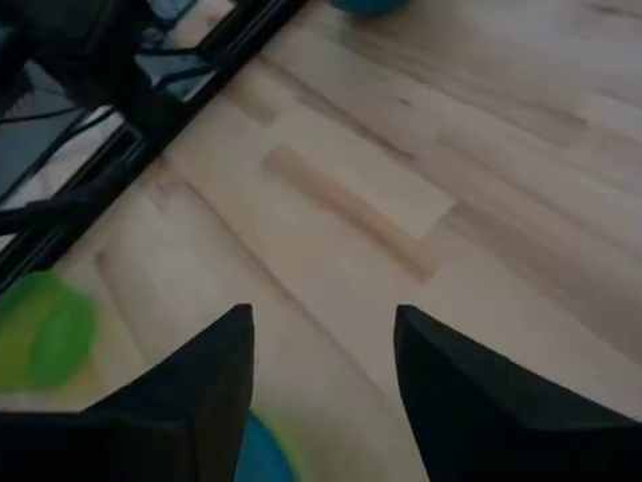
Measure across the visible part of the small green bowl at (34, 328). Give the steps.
Actual size ≈ 12.5 cm
Edges: (8, 394), (66, 283)
Size in the image = sqrt((66 - 8)^2 + (394 - 283)^2) = 125 px
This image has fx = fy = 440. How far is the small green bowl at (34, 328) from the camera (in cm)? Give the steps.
Depth = focal length * actual size / size in the image = 440 * 12.5 / 125 = 44.0 cm
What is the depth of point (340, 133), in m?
0.390
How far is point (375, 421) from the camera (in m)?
0.275
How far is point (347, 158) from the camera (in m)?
0.374
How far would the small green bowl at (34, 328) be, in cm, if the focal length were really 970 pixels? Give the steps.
Depth = focal length * actual size / size in the image = 970 * 12.5 / 125 = 97.0 cm
